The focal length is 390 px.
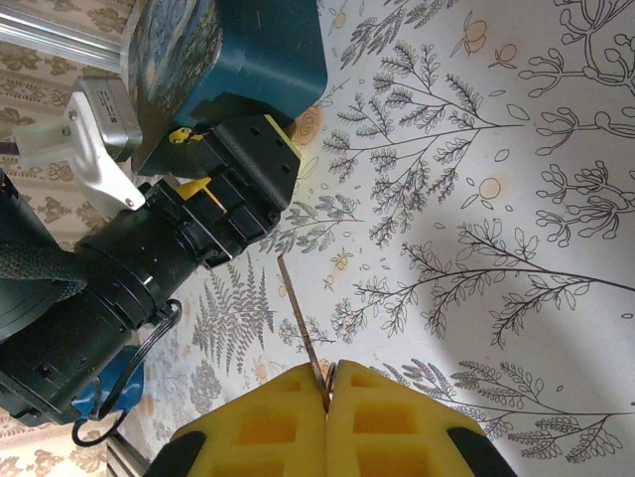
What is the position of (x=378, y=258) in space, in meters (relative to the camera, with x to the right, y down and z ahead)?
(0.031, 0.011, 0.205)

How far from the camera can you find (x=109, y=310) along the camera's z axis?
19.2 cm

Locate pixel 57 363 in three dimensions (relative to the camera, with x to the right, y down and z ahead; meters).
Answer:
(-0.119, 0.057, 0.174)

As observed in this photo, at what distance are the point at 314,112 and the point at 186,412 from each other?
33.5cm

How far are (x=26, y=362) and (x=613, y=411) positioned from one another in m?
0.227

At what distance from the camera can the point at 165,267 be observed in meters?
0.214

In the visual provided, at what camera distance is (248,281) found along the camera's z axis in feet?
1.025

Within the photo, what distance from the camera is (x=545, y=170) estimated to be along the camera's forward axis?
14.3 cm

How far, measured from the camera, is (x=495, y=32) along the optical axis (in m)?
0.160

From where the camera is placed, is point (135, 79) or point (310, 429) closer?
point (310, 429)

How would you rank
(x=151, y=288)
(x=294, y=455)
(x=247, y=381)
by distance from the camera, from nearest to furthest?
(x=294, y=455), (x=151, y=288), (x=247, y=381)

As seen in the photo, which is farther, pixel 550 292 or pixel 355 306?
pixel 355 306

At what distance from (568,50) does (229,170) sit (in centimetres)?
16.0

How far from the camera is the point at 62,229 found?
2.272 feet

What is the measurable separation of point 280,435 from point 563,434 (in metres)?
0.116

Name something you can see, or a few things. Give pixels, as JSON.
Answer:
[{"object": "key", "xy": [298, 313]}]

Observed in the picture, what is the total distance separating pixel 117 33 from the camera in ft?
2.425

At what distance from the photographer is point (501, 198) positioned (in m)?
0.156
